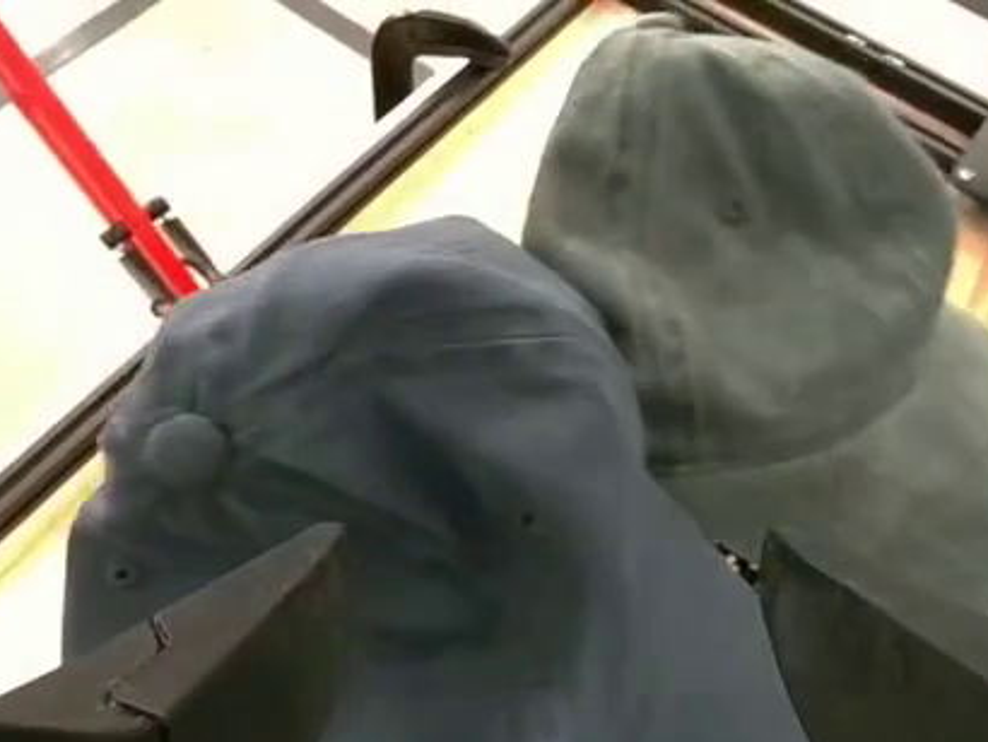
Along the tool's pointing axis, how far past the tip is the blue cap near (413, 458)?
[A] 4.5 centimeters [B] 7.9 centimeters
[A] 4.5 centimeters
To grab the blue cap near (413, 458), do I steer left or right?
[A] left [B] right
[A] left
